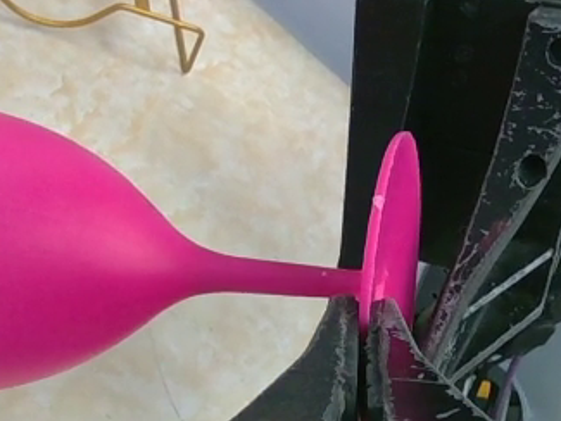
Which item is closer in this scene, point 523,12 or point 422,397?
point 422,397

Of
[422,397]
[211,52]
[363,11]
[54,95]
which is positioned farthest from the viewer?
[211,52]

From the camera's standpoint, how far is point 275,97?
2.150ft

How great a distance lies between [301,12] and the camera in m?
0.760

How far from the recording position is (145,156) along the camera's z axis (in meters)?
0.521

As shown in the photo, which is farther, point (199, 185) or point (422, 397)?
point (199, 185)

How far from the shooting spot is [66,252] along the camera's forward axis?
6.52 inches

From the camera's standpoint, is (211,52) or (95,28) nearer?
(95,28)

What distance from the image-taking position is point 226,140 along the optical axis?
0.582 meters

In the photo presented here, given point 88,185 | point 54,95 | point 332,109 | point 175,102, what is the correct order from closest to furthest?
point 88,185, point 54,95, point 175,102, point 332,109

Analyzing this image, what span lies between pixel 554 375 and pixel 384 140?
52.1cm

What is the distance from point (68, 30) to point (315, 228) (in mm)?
253

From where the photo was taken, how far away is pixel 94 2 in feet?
1.963

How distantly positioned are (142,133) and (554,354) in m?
0.446

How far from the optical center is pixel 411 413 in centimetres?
8.2

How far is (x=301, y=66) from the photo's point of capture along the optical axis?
716 mm

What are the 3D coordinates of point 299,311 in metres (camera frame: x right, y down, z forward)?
(0.015, 0.076, 0.508)

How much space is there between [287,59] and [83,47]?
223 mm

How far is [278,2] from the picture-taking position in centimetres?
75.4

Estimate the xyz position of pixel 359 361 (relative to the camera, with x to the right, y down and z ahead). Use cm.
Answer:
(1.3, 2.5, 11.1)

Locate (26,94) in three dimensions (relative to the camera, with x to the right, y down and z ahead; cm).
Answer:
(-17.6, -8.1, 49.7)

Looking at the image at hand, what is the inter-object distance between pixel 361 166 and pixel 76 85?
37.9 centimetres

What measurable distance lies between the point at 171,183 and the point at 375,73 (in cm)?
33.7
